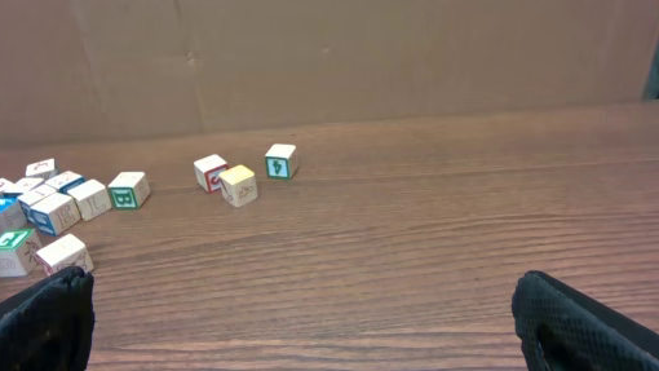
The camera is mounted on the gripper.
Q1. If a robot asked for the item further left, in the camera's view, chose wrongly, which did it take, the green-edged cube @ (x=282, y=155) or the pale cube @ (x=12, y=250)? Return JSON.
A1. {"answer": "the green-edged cube"}

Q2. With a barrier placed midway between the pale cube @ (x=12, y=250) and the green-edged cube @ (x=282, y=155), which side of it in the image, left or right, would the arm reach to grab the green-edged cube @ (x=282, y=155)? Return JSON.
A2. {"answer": "right"}

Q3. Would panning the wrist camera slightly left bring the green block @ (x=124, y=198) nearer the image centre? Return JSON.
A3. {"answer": "yes"}

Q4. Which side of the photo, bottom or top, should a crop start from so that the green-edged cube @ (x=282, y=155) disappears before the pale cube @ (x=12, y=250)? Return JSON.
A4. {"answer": "top"}

